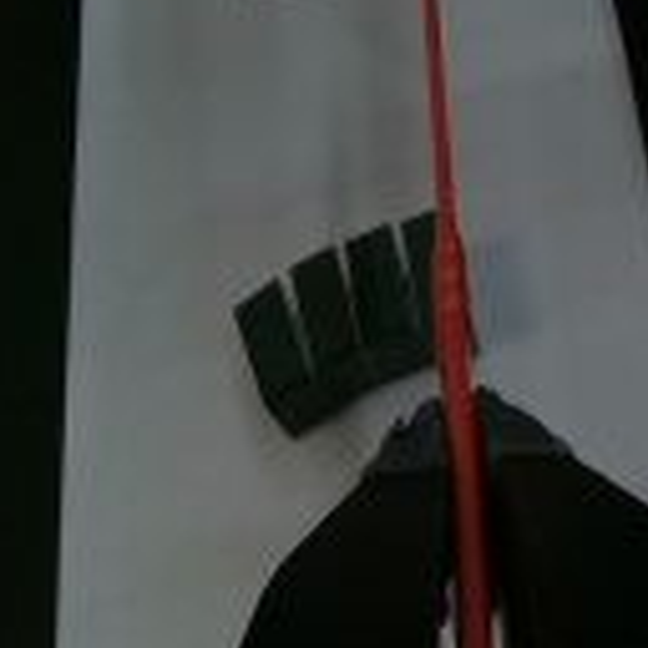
Please report the distance between the lens and the roll at pixel [367, 331]. (in inches) Answer in JSON.
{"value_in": 12.5}
What distance is there between the point at [27, 564] and the point at [630, 17] in inches? Answer in JSON.
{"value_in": 13.5}
Give me the range from the camera to the point at [579, 382]. (in inches) Answer in JSON.
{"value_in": 12.8}
Of the two, the point at [387, 280] and the point at [610, 589], which is closest to the camera? Answer in JSON.
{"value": "point at [610, 589]"}
Which lies at a shorter distance from the camera: the point at [382, 615] or the point at [83, 240]? Answer in JSON.
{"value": "point at [382, 615]"}
From this vantage point, how far off is the point at [630, 17] in inches? Answer in JSON.
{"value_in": 14.9}
Between the roll at pixel [367, 331] and the point at [382, 615], what's the distance in inches? Answer in JSON.
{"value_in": 9.4}
